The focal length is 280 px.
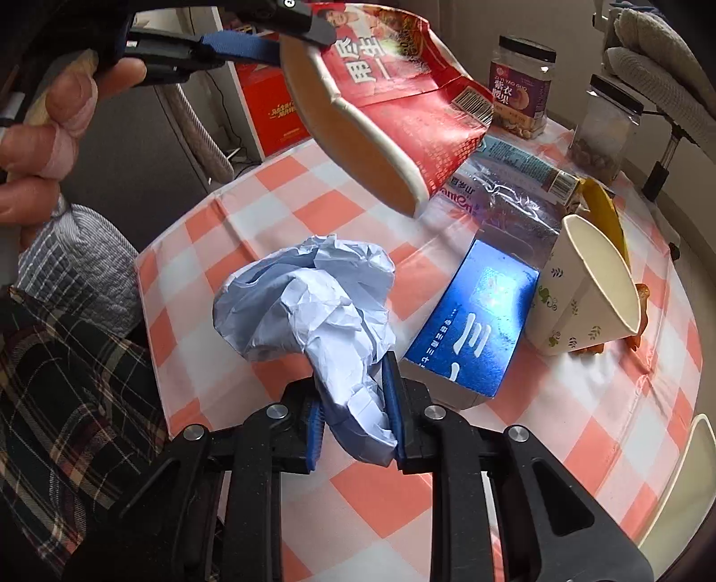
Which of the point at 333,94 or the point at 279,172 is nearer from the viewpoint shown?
the point at 333,94

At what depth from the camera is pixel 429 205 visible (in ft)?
0.86

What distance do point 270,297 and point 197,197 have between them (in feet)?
1.22

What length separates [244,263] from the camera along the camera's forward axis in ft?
0.81

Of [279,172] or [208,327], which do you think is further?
[279,172]

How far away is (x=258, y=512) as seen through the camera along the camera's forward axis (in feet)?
0.13

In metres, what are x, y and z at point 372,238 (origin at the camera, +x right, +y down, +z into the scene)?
(0.013, -0.049, 0.247)

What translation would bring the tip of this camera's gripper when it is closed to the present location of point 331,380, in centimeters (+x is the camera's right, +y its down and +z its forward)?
(-0.9, -1.0, -4.9)

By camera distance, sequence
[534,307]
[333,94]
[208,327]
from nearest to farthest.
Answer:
[333,94] → [534,307] → [208,327]

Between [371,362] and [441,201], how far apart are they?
22.1 centimetres

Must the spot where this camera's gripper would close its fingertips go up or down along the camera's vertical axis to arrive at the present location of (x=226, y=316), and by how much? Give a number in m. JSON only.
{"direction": "up", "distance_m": 0.028}

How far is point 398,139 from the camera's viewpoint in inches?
4.16

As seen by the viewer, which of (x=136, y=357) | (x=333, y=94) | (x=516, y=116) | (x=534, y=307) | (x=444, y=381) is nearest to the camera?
(x=333, y=94)

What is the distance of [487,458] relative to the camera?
0.06m

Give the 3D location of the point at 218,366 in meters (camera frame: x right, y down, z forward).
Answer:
(-0.112, 0.060, 0.196)

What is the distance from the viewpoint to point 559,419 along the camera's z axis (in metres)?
0.14

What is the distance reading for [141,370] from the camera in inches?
10.09

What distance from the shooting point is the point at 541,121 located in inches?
12.15

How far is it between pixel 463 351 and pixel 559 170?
186 millimetres

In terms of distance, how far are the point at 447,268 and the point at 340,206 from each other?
5.03 inches

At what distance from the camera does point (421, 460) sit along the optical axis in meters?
0.06

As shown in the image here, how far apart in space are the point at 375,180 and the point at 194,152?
36.7 cm

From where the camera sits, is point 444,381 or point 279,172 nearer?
point 444,381

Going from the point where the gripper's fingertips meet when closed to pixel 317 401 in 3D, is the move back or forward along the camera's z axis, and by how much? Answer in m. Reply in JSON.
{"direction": "back", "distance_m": 0.045}

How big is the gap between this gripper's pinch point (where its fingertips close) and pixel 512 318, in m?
0.10

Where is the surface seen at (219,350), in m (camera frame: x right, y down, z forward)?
(-0.115, 0.047, 0.204)

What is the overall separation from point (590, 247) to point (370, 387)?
166 millimetres
